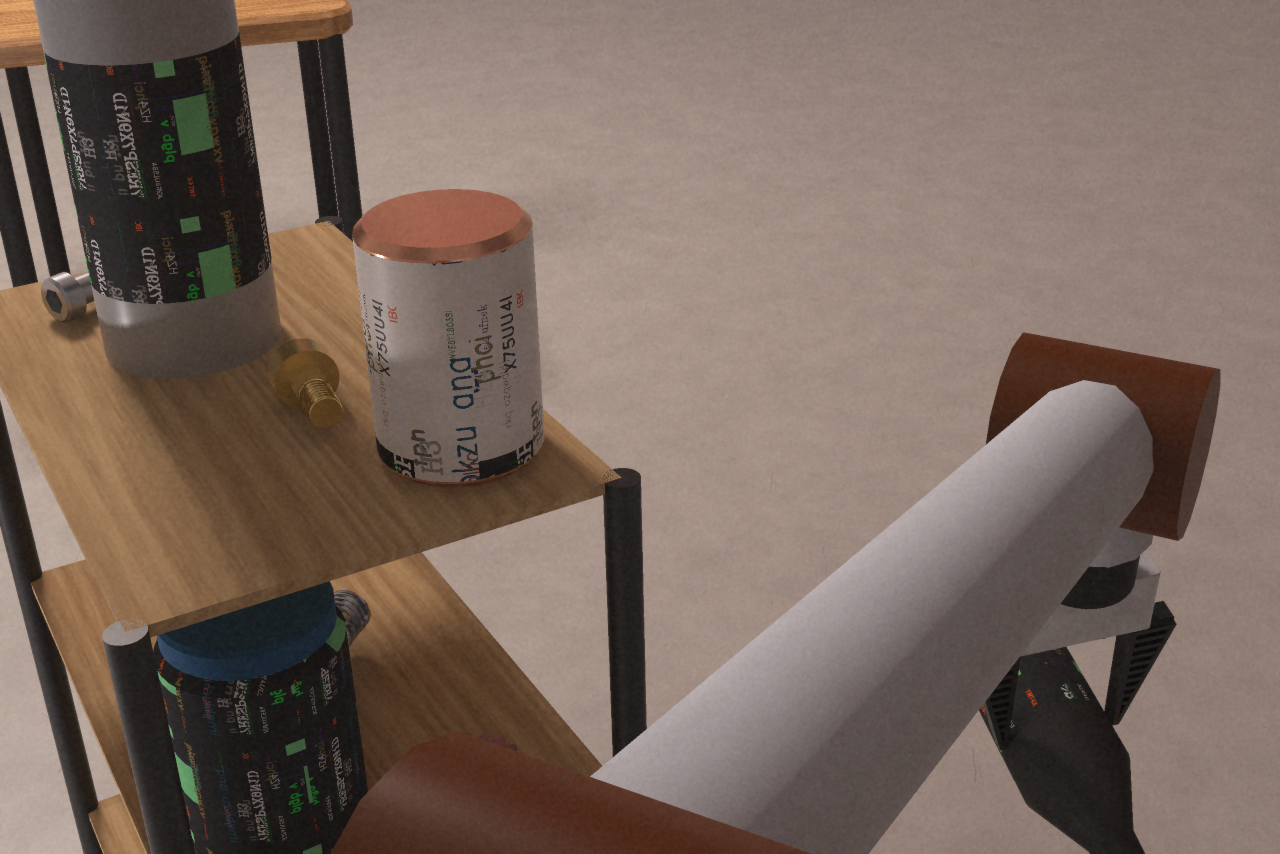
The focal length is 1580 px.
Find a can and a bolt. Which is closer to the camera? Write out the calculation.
Can: pixel (451, 335), depth ≈ 63.5 cm
Bolt: pixel (307, 380), depth ≈ 71.6 cm
Depths: 63.5 < 71.6
Answer: can
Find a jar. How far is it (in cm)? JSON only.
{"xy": [265, 725], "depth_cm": 67.7}
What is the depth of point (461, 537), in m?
0.65
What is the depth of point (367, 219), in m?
0.65
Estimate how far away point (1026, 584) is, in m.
0.64
